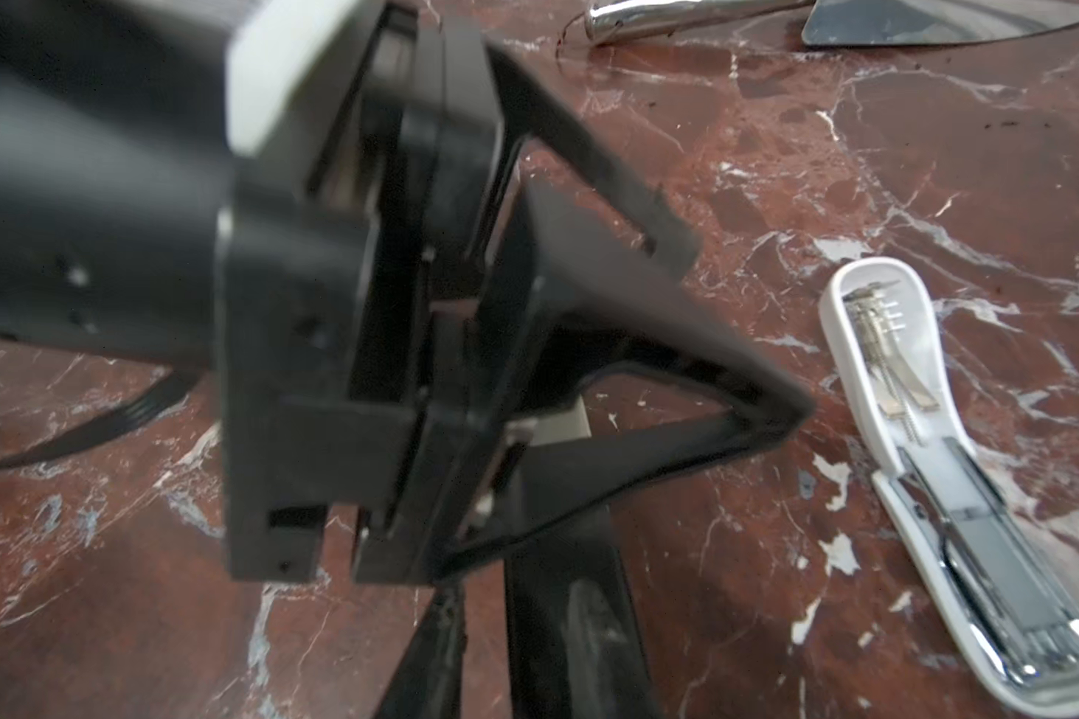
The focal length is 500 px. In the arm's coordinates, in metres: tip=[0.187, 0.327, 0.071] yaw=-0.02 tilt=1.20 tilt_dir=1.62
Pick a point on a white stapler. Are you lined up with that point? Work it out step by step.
White stapler: pixel (953, 487)
Spot straight below the gripper: (503, 606)
Error right in the picture ≈ 0.117 m
Error up in the picture ≈ 0.033 m
Picture right, in the arm's axes = (cos(yaw), sin(yaw)) = (cos(-0.02), sin(-0.02)) = (1.000, -0.020)
Picture up, in the arm's axes = (-sin(yaw), cos(yaw)) = (0.020, 1.000)
Move = error right × picture right + error up × picture up = 0.117 × (1.000, -0.020) + 0.033 × (0.020, 1.000) = (0.118, 0.031) m
Goal = tip + move = (0.187, 0.327) + (0.118, 0.031) = (0.305, 0.358) m
Distance to move = √(0.118² + 0.031²) = 0.122 m
Lined up (within 0.02 m)? 0.122 ≥ 0.02, so no
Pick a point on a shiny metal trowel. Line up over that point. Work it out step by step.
Shiny metal trowel: pixel (816, 13)
Spot straight below the gripper: (503, 606)
Error right in the picture ≈ 0.188 m
Error up in the picture ≈ 0.307 m
Picture right, in the arm's axes = (cos(yaw), sin(yaw)) = (cos(-0.02), sin(-0.02)) = (1.000, -0.020)
Picture up, in the arm's axes = (-sin(yaw), cos(yaw)) = (0.020, 1.000)
Move = error right × picture right + error up × picture up = 0.188 × (1.000, -0.020) + 0.307 × (0.020, 1.000) = (0.194, 0.303) m
Goal = tip + move = (0.187, 0.327) + (0.194, 0.303) = (0.381, 0.630) m
Distance to move = √(0.194² + 0.303²) = 0.360 m
Already lined up (within 0.02 m)? 0.360 ≥ 0.02, so no
